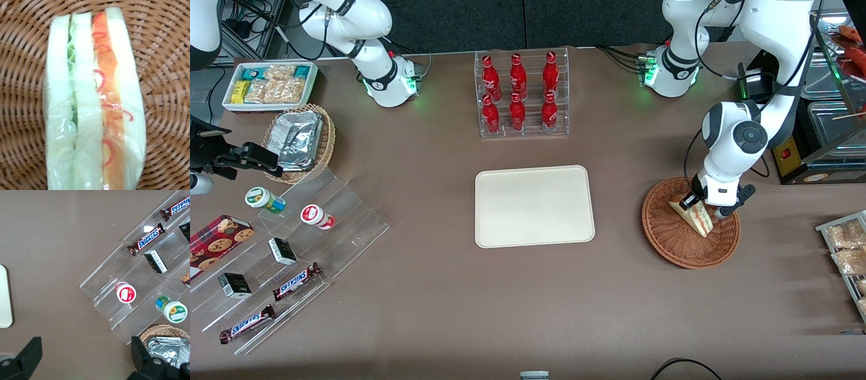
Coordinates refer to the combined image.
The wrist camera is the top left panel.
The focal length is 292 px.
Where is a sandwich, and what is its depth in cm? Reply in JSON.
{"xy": [93, 135], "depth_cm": 13.0}
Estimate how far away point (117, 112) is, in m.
0.136
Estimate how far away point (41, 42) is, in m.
0.215
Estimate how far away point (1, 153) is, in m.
0.224
